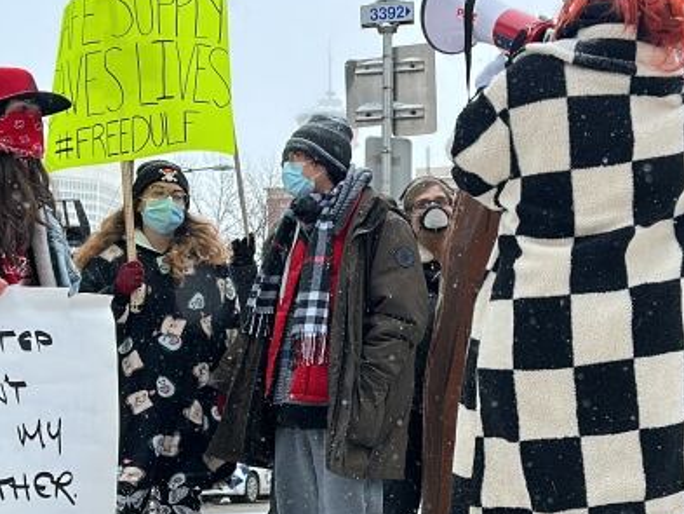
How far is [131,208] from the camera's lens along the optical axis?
4.74 m

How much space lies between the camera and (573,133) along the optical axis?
10.5 feet

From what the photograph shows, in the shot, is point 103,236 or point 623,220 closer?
point 623,220

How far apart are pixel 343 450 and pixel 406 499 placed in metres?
0.97

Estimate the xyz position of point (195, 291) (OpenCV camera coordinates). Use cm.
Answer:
(-55, 13, 483)

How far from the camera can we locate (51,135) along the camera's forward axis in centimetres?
579

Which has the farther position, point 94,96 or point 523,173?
point 94,96

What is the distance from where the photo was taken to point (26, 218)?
400cm

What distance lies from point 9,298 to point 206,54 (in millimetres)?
2186

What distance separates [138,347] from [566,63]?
84.5 inches

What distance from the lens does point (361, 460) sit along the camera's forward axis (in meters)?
4.15

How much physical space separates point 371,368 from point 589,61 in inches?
56.6

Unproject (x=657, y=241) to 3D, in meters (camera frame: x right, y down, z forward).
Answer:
(0.81, -0.04, 3.23)

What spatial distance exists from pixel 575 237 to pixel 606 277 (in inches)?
5.4

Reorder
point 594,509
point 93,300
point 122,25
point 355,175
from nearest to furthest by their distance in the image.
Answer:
point 594,509 → point 93,300 → point 355,175 → point 122,25

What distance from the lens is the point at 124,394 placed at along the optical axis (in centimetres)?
465

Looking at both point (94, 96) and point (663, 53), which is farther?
point (94, 96)

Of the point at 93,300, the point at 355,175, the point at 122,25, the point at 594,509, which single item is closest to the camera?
the point at 594,509

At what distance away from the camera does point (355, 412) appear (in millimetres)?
4166

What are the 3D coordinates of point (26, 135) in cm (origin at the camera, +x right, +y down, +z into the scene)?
(-98, -38, 406)

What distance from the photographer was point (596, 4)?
3.30m

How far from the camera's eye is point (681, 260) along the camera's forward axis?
10.6ft

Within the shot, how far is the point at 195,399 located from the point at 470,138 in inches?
73.1
